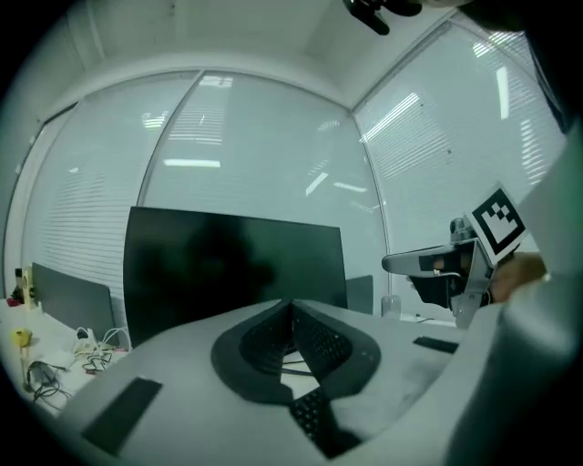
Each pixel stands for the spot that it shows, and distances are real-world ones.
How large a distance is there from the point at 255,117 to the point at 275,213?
0.536 metres

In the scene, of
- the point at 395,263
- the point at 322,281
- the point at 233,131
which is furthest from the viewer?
the point at 233,131

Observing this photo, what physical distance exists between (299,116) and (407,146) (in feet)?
2.260

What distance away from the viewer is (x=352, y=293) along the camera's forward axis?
0.539 metres

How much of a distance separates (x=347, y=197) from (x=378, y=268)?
0.445 meters

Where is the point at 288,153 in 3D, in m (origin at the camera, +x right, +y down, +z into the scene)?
(-0.013, -0.384, 0.607)

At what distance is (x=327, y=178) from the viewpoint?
667 mm

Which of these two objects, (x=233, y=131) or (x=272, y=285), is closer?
(x=272, y=285)

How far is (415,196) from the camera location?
0.604 meters

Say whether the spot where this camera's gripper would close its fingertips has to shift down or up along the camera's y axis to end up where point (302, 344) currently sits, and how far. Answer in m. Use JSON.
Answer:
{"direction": "down", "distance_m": 0.033}

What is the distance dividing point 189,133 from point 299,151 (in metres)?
0.528

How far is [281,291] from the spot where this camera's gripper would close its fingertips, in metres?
0.236

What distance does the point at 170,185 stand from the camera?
402 millimetres

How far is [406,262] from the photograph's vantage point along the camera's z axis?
14.9cm

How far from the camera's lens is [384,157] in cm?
75.4

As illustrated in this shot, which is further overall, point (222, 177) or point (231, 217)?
point (222, 177)

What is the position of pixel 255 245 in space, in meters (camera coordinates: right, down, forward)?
(-0.083, 0.029, 0.316)

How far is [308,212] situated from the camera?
591 mm

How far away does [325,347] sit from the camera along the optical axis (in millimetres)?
66

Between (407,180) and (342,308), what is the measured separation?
31.12 inches

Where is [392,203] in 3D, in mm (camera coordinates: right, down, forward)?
(634, -187, 741)

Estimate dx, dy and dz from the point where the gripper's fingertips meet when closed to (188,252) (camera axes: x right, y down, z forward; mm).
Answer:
(-211, -15, 124)

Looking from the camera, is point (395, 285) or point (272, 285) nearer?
point (272, 285)

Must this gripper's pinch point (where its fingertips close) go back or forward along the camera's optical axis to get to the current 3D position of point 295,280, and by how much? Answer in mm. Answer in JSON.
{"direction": "forward", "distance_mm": 243}

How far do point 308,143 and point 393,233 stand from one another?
732 mm

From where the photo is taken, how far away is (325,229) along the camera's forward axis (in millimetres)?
455

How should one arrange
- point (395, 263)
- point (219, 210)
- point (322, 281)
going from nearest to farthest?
point (395, 263), point (322, 281), point (219, 210)
